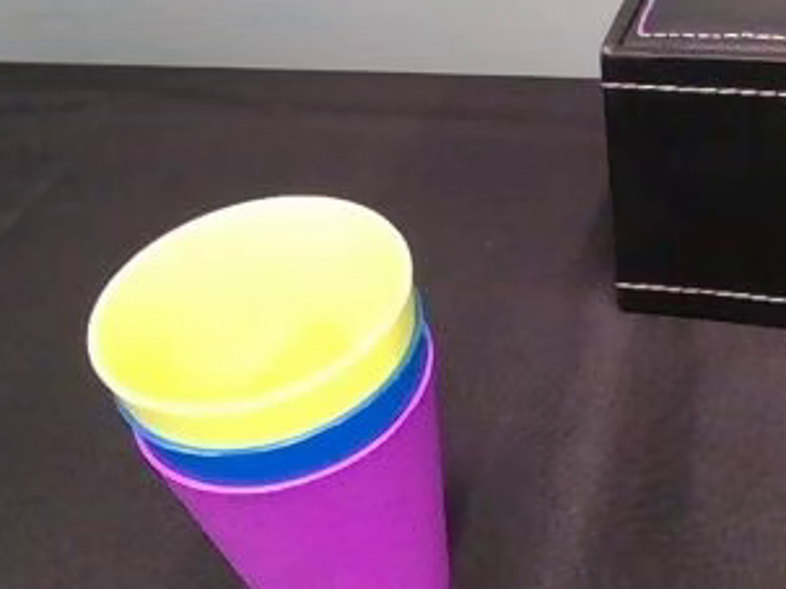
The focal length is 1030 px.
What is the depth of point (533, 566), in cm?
26.8
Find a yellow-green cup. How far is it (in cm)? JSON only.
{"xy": [260, 320], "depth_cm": 23.2}
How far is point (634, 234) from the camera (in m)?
0.32
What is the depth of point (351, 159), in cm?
42.9
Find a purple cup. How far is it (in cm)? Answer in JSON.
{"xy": [341, 535], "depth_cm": 20.8}
